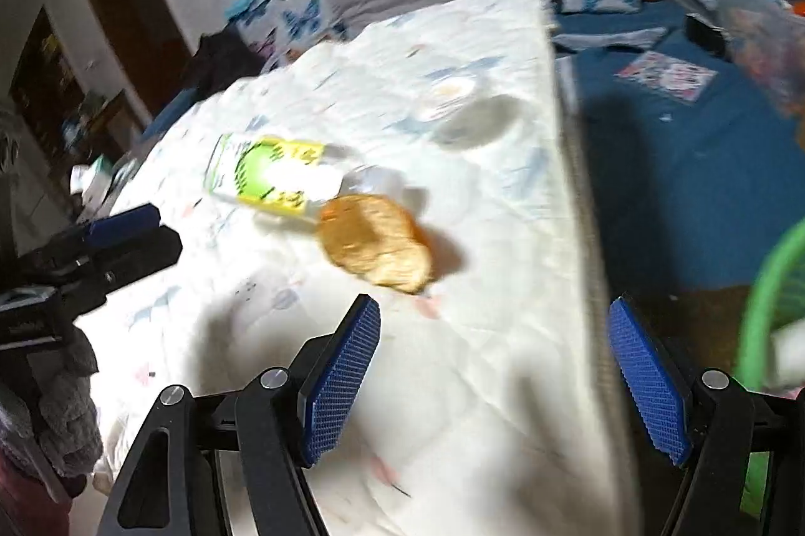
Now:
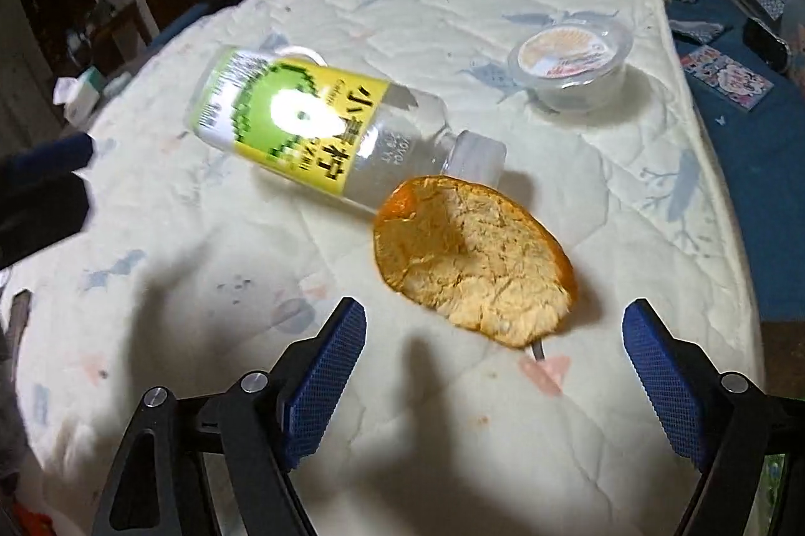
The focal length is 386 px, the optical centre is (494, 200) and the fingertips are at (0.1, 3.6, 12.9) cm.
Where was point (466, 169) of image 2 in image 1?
[368, 188]
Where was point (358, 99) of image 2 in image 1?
[308, 157]
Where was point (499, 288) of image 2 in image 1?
[399, 257]
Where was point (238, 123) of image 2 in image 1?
[238, 182]
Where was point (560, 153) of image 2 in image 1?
[448, 170]
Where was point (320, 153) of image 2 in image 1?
[288, 193]
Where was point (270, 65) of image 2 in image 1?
[253, 144]
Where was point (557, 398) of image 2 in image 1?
[436, 320]
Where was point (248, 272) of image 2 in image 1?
[254, 280]
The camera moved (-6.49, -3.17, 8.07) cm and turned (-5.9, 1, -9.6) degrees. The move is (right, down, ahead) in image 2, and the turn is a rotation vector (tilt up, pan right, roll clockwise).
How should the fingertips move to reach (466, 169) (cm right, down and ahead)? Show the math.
Same point in image 1: (368, 188)
Lens distortion: too large to triangulate
Estimated depth ≈ 14.3 cm
Right of the camera = (x - centre x) × depth / focal length = (466 - 494) × 14.3 / 386 = -1.0 cm
Down from the camera = (y - centre y) × depth / focal length = (169 - 200) × 14.3 / 386 = -1.1 cm
Offset = (right, down, depth) - fingertips = (-1.0, -1.1, 14.3) - (0.1, 3.6, 12.9) = (-1.1, -4.7, 1.4) cm
Between the fingers? no
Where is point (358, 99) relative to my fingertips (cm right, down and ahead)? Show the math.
Same point in image 1: (308, 157)
Lens distortion: too large to triangulate
Estimated depth ≈ 14.5 cm
Right of the camera ≈ -5.5 cm
Down from the camera ≈ -4.1 cm
Offset = (right, down, depth) - fingertips = (-5.5, -4.1, 14.5) - (0.1, 3.6, 12.9) = (-5.6, -7.7, 1.6) cm
Between the fingers? no
